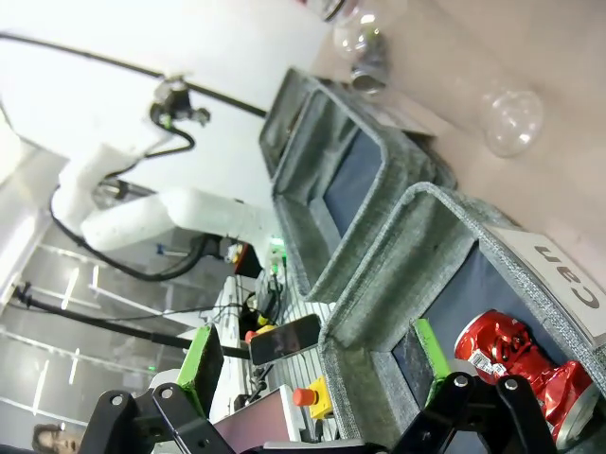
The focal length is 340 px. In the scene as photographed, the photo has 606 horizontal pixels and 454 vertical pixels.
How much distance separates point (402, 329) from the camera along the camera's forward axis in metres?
0.361

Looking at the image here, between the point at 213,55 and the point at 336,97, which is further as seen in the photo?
the point at 213,55

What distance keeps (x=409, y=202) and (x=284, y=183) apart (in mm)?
367

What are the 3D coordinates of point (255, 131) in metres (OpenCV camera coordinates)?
(-0.217, -0.458, 1.487)

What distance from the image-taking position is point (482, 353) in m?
0.214

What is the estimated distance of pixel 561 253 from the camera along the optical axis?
213 mm

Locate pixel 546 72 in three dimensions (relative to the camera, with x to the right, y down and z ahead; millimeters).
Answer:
(244, -162, 255)

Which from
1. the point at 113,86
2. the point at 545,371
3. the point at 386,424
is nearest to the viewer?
the point at 545,371

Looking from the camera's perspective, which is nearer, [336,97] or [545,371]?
[545,371]

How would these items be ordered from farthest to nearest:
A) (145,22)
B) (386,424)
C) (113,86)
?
1. (113,86)
2. (145,22)
3. (386,424)

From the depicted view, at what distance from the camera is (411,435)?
78mm

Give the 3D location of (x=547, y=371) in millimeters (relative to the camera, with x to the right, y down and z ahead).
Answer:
(167, 94, 179)

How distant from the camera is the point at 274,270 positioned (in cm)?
105.5

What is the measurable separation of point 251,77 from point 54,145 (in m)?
1.185

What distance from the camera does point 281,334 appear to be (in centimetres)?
70.3

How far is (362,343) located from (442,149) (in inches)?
9.84

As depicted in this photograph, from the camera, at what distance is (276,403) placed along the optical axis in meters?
0.763

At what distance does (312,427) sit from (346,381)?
0.437 m

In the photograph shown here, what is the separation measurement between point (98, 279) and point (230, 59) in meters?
2.860

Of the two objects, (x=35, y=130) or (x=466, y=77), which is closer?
(x=466, y=77)

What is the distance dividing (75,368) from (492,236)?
11.088 ft

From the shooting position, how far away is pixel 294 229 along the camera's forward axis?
21.70 inches

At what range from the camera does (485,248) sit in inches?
10.92
